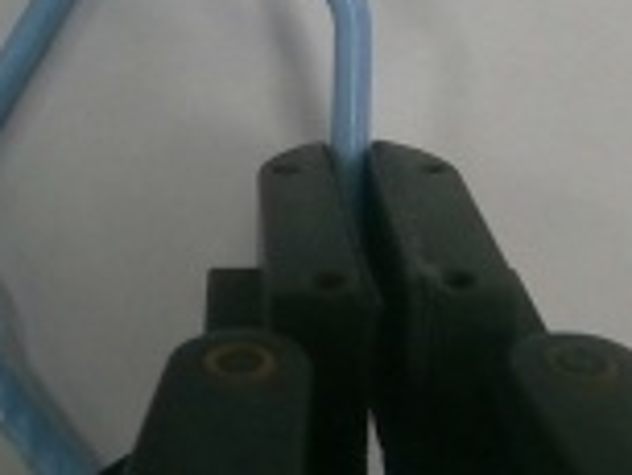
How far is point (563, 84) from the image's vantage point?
0.120m

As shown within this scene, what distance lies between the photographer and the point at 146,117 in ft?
0.386

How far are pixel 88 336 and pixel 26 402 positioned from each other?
0.012m

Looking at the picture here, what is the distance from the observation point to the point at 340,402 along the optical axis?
7.7cm

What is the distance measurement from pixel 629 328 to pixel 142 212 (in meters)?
0.067

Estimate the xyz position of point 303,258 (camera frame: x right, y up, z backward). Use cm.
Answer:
(-0.1, -0.2, -8.0)

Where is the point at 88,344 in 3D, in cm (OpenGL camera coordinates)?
(-3.1, -1.4, -12.0)

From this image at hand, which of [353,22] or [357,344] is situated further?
[353,22]

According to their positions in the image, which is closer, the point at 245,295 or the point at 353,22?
the point at 245,295

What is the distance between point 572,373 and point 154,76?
2.75 inches

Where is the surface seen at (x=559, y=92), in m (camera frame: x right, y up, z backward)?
(0.032, 0.019, -0.120)

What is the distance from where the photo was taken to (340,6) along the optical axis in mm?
116

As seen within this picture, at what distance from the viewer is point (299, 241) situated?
0.083 m

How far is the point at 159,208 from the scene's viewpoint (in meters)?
0.119

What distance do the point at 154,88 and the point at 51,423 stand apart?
0.047 meters

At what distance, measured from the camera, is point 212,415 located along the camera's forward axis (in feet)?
0.209

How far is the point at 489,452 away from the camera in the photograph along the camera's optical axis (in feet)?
0.248

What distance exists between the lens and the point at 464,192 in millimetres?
91

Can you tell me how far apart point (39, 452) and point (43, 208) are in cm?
3.3

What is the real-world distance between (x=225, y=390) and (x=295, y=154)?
0.052 metres

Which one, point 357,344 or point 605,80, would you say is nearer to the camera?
point 357,344
